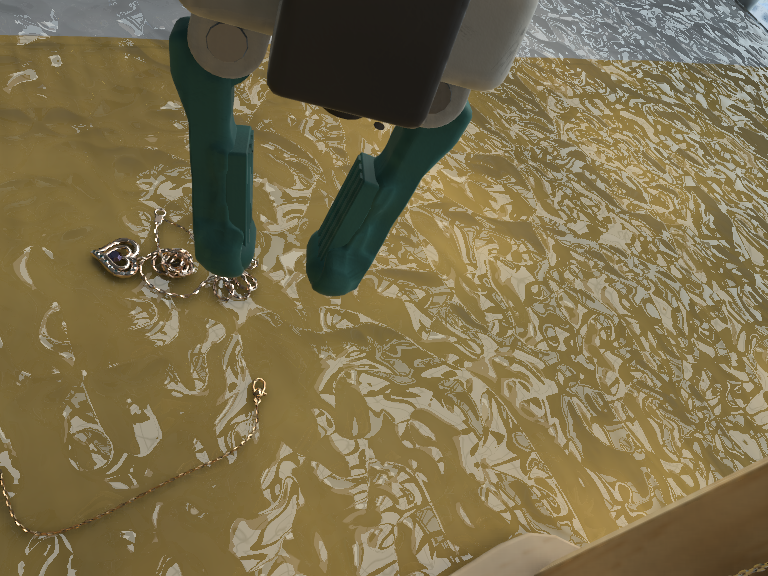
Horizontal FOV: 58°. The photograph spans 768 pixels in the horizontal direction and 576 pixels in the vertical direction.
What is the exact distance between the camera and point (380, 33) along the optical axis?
0.124 m

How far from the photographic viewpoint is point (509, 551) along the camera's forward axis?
0.240 m

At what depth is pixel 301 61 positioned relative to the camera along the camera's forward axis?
0.127 m

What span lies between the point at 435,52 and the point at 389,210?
0.071m

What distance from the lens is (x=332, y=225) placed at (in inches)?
7.87

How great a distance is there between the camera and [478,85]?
0.156m

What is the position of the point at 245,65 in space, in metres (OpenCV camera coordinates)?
(-0.032, -0.052, 0.163)

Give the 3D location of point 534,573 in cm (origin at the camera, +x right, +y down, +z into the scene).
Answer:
(5.1, 9.7, 23.8)

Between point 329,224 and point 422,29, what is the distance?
87 mm

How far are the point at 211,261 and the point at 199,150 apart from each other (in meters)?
0.033

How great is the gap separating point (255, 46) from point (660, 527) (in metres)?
0.161

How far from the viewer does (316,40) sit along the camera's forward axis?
4.90 inches

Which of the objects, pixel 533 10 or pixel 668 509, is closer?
pixel 533 10

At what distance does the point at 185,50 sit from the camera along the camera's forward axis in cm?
16.2

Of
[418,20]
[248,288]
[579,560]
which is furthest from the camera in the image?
[248,288]

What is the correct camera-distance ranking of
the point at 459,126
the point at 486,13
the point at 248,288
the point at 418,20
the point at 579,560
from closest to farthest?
the point at 418,20, the point at 486,13, the point at 459,126, the point at 579,560, the point at 248,288

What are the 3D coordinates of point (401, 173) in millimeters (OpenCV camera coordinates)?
(5, -31, 188)

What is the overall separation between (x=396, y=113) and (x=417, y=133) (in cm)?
4.6

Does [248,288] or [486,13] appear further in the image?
[248,288]

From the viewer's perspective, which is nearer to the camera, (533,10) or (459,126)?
(533,10)

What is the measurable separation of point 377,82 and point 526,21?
40 mm

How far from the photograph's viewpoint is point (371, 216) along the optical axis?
195 mm

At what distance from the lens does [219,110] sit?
0.564 ft
